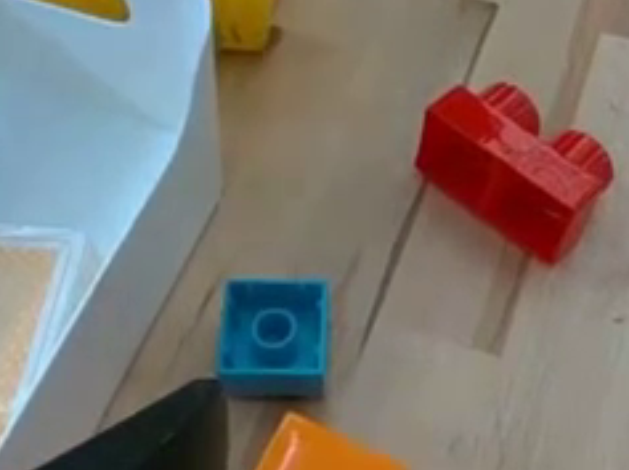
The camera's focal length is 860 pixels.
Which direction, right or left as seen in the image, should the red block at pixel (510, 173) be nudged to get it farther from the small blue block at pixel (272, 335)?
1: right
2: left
1
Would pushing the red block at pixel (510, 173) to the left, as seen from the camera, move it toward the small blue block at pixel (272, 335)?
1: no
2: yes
2
